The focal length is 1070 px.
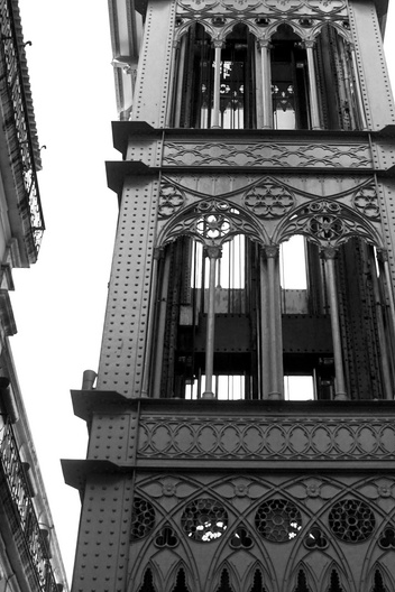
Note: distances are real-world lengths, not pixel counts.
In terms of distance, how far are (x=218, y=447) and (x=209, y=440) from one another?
0.46 feet

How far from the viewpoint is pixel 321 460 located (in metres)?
11.4

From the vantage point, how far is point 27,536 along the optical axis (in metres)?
20.7

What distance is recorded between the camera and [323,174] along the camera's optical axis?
14.4 metres

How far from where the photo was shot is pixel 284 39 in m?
20.2

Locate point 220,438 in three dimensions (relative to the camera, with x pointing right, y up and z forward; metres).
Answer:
(0.25, -1.51, 11.56)

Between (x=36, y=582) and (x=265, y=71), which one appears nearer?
(x=265, y=71)

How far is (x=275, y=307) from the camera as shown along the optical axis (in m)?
12.9

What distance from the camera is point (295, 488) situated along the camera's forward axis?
11161mm

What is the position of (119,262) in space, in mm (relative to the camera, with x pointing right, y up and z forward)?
(-967, 415, 13355)

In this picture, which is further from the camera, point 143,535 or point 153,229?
point 153,229

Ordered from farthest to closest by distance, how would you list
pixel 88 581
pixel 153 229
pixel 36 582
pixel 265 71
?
pixel 36 582 → pixel 265 71 → pixel 153 229 → pixel 88 581

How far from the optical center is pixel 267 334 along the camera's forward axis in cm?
1262

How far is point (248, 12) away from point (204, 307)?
491cm

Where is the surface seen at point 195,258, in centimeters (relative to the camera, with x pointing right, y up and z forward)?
(-3, 62, 1763)

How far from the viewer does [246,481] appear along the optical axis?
442 inches

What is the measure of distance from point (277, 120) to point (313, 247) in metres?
4.68

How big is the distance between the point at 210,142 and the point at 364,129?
7.28 feet

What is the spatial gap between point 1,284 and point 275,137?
6.08 metres

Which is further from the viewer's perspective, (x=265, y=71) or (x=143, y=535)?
(x=265, y=71)

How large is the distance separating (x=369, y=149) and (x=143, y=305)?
4116 millimetres

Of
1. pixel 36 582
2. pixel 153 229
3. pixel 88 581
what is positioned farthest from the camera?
pixel 36 582

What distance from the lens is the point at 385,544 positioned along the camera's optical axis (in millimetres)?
10778
